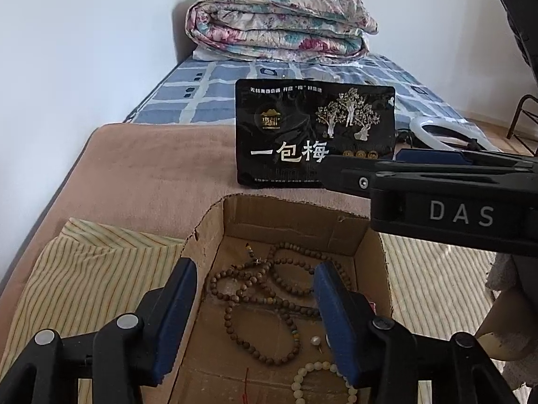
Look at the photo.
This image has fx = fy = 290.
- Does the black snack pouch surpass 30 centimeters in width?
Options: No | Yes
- No
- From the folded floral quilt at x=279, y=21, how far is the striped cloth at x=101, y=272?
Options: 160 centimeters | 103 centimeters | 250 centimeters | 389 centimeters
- 103 centimeters
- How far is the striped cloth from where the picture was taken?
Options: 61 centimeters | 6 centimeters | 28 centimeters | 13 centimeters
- 28 centimeters
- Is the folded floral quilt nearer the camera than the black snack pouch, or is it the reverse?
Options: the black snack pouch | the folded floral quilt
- the black snack pouch
